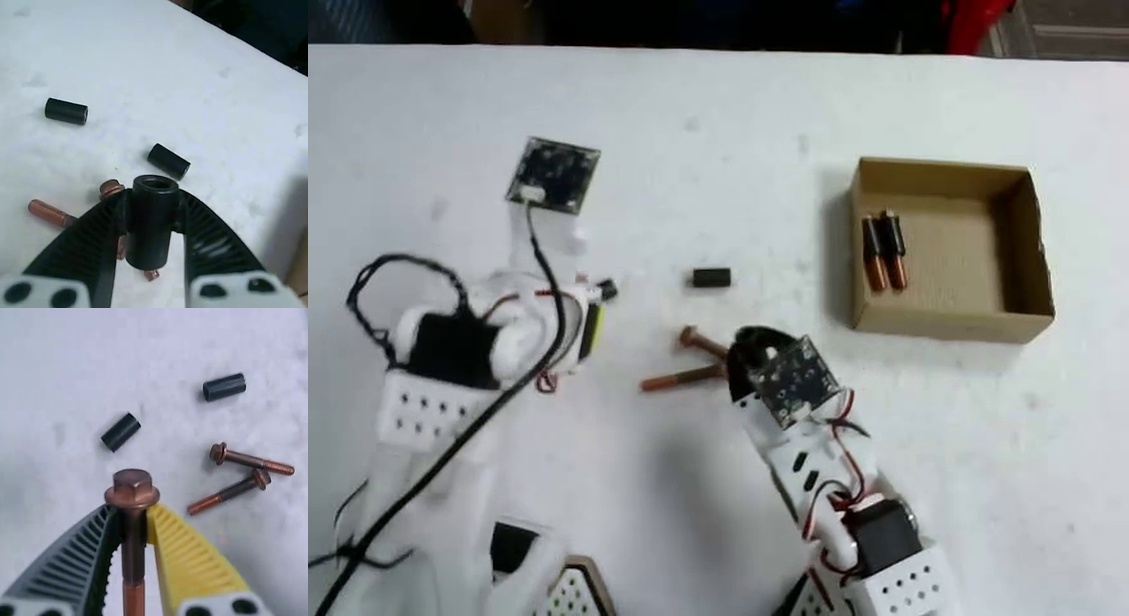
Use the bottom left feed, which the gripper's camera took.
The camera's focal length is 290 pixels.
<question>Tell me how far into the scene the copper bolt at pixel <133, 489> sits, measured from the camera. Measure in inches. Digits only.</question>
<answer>4.4</answer>
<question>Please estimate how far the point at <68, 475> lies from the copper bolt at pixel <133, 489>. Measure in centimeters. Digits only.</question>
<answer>16.1</answer>
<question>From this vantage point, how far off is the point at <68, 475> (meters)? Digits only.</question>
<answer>0.257</answer>
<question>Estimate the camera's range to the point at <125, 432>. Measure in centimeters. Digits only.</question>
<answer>24.5</answer>
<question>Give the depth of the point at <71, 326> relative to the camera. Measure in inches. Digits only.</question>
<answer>10.5</answer>
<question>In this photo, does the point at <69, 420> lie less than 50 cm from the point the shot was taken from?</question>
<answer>Yes.</answer>
